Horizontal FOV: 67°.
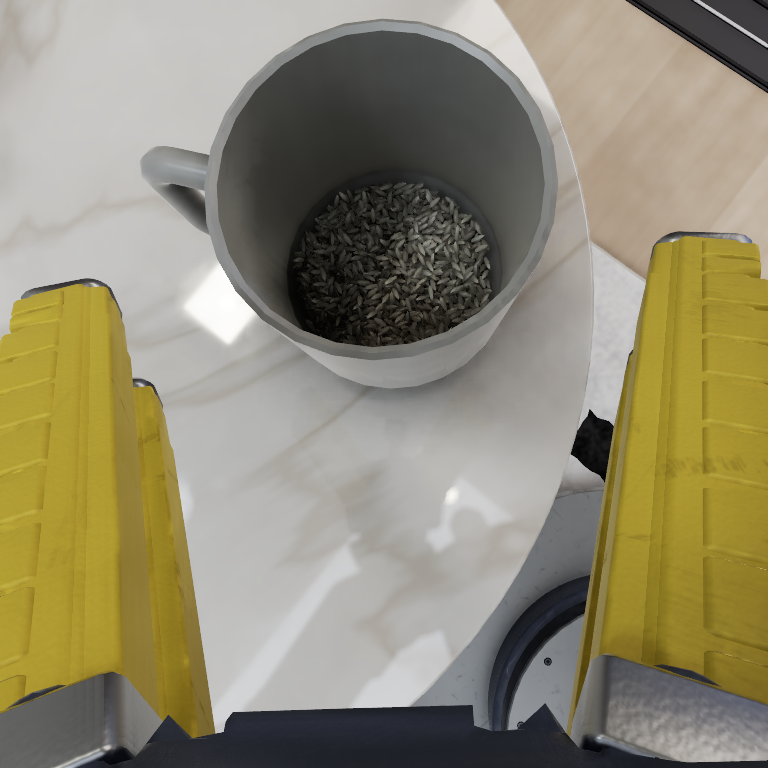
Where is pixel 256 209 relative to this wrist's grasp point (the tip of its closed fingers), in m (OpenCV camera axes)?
(-0.048, -0.054, 0.076)

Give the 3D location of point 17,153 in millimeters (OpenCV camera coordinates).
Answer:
(-203, -128, 321)

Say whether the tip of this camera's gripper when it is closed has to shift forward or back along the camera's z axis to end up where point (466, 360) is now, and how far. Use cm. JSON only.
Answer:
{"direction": "forward", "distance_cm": 10.5}

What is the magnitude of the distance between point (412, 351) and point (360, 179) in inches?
5.58

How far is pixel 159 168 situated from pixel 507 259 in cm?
14.4

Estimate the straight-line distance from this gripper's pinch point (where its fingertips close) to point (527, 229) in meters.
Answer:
0.09

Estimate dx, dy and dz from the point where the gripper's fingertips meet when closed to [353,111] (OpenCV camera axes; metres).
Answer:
(-0.011, -0.093, 0.080)

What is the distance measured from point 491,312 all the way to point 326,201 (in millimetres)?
142

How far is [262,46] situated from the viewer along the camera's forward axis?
1.039 ft

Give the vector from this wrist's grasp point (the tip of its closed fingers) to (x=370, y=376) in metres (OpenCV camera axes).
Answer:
(-0.005, 0.010, 0.077)

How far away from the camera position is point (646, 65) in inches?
32.95

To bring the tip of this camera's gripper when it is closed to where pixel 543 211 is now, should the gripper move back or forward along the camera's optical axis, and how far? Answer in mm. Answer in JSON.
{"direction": "forward", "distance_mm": 28}

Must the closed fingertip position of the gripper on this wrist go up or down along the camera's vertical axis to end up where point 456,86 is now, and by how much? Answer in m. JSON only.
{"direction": "up", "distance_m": 0.090}

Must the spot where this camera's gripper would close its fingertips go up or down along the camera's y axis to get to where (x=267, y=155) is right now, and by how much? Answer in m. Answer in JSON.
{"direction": "up", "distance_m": 0.072}

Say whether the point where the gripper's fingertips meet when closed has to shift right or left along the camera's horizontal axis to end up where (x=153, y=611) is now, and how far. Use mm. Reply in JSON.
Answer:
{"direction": "left", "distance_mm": 39}

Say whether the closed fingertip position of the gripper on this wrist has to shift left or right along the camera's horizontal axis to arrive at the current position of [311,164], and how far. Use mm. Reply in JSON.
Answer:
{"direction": "left", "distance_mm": 30}

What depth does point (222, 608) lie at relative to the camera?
0.946ft

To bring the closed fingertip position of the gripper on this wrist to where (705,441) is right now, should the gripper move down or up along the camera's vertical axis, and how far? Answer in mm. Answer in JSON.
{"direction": "down", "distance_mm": 21}

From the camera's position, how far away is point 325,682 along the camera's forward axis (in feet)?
0.92

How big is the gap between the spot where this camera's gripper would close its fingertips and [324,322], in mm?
136
